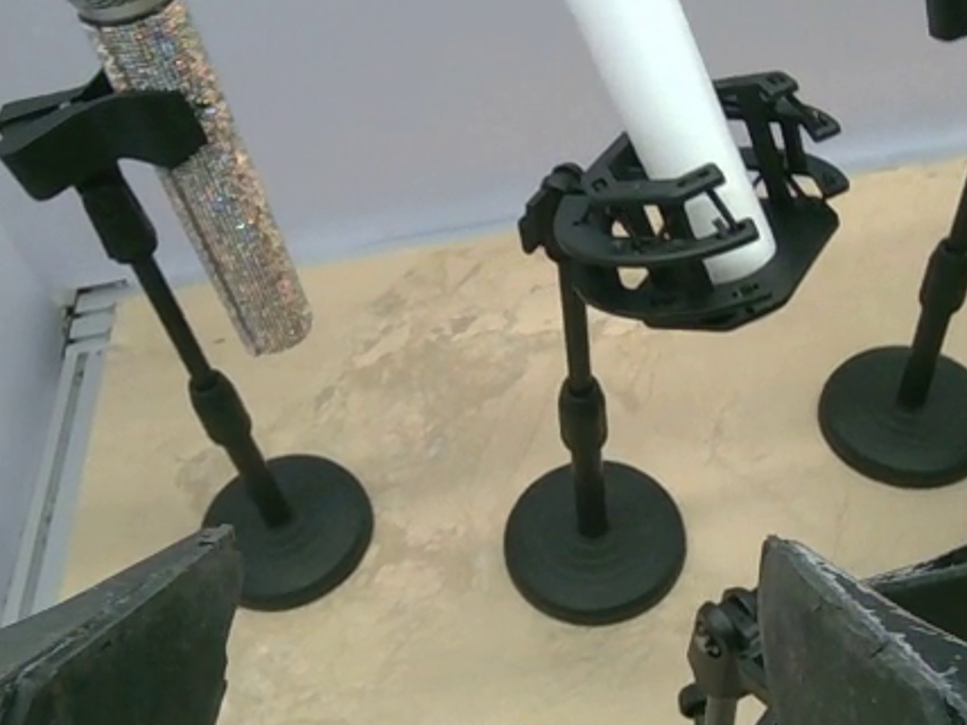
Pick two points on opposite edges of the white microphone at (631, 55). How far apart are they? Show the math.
Actual size ≈ 3.3 cm
Edge pixels: (596, 72), (690, 27)
Size in pixels = sqrt((690 - 596)^2 + (72 - 27)^2) = 104 px
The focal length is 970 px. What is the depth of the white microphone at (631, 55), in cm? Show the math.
Distance from the camera = focal length * actual size / size in pixels = 970 * 3.3 / 104 = 30.8 cm
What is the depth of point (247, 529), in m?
0.606
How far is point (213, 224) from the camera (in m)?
0.424
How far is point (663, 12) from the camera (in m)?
0.308
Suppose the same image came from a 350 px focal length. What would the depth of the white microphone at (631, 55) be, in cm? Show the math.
Distance from the camera = focal length * actual size / size in pixels = 350 * 3.3 / 104 = 11.1 cm
